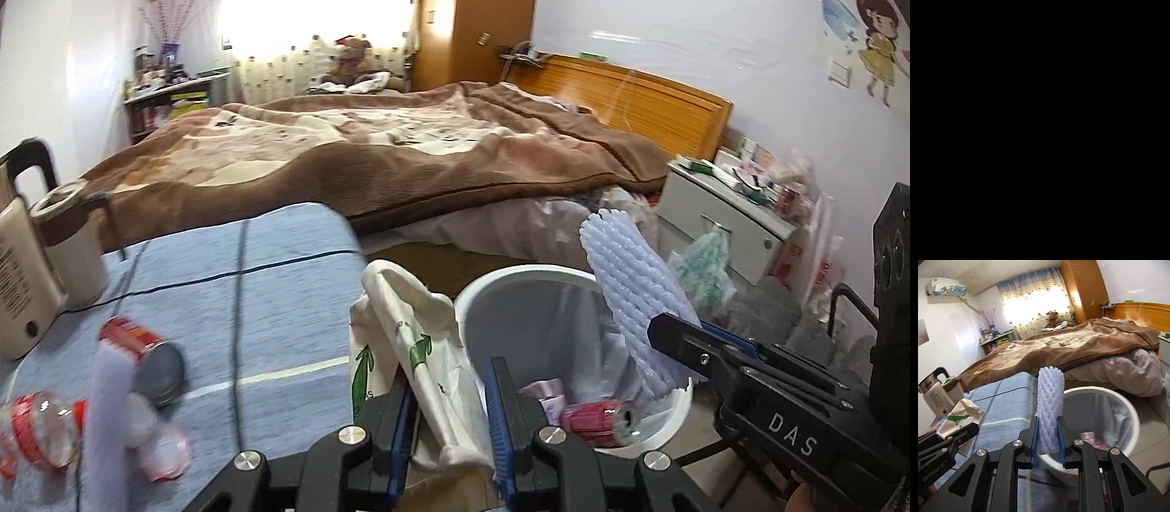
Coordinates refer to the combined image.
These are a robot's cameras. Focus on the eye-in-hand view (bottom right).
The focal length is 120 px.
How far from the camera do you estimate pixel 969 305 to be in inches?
72.28

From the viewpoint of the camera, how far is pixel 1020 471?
0.175 metres

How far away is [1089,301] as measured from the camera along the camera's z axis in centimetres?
152.8

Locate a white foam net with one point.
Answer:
(1050, 403)

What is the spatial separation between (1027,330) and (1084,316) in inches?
53.27

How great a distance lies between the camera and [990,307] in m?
2.184

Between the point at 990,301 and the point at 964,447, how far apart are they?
313.0 centimetres

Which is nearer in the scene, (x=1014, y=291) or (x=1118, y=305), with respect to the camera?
(x=1118, y=305)

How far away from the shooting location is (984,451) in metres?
0.064

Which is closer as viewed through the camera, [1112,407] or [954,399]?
[1112,407]

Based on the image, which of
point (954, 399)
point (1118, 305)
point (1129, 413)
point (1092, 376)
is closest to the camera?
point (1129, 413)

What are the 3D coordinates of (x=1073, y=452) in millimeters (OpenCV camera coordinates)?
(19, 44, 69)

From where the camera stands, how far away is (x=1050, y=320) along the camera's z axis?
2.328 metres

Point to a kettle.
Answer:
[936,393]

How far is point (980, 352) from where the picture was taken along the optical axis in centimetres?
222.2

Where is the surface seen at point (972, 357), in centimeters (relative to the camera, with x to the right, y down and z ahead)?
(-137.9, -56.8, 197.5)

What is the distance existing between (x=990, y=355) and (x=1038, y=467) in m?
1.321

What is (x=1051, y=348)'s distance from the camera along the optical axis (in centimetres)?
72.8

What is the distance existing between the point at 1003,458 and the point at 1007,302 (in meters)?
2.992
